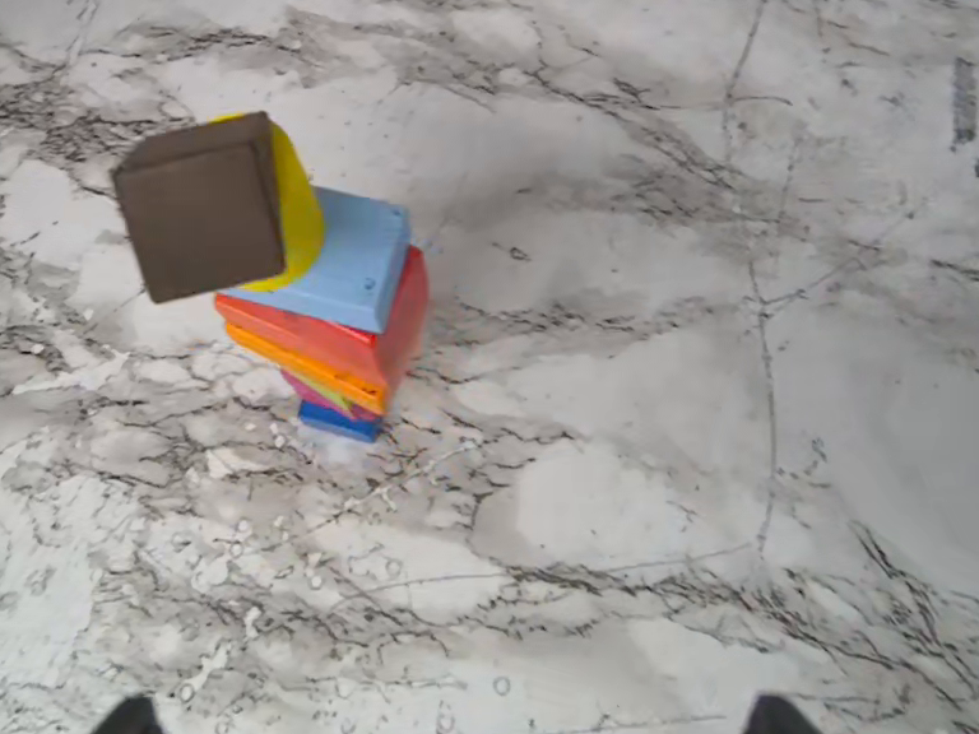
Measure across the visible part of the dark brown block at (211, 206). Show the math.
Physical size ~ 3.2 cm
Edges: (126, 226), (277, 192)
Apparent size = sqrt((277 - 126)**2 + (226 - 192)**2) = 155 px
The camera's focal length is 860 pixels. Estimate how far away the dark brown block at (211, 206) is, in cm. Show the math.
Depth = focal length * physical size / apparent size = 860 * 3.2 / 155 = 17.8 cm
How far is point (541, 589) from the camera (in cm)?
30.9
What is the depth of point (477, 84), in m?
0.396
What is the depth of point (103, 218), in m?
0.381
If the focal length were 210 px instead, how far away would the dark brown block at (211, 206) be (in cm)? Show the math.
Depth = focal length * physical size / apparent size = 210 * 3.2 / 155 = 4.3 cm
